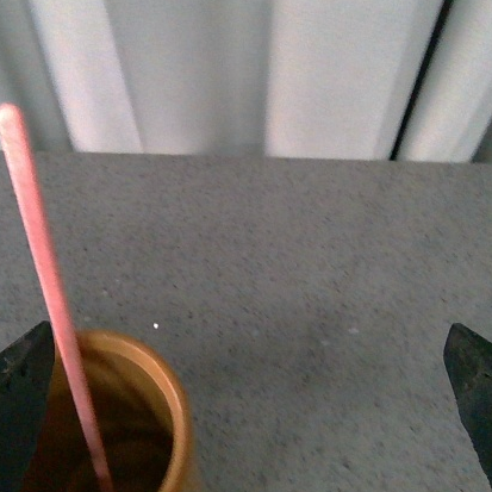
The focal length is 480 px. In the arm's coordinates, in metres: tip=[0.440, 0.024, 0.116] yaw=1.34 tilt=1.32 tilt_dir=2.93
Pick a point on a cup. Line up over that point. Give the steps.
Cup: at (138, 396)
Where the gripper would land: below the picture
Gap right in the picture ≈ -0.043 m
Gap up in the picture ≈ 0.040 m
Picture right, in the arm's axes = (cos(yaw), sin(yaw)) = (cos(1.34), sin(1.34)) = (0.229, 0.973)
Picture up, in the arm's axes = (-sin(yaw), cos(yaw)) = (-0.973, 0.229)
Move = gap right × picture right + gap up × picture up = -0.043 × (0.229, 0.973) + 0.040 × (-0.973, 0.229) = (-0.049, -0.033) m
Target = tip + move = (0.440, 0.024) + (-0.049, -0.033) = (0.391, -0.009) m
Length of the move = √((-0.049)² + (-0.033)²) = 0.059 m
Already lined up (within 0.02 m)? 0.059 ≥ 0.02, so no
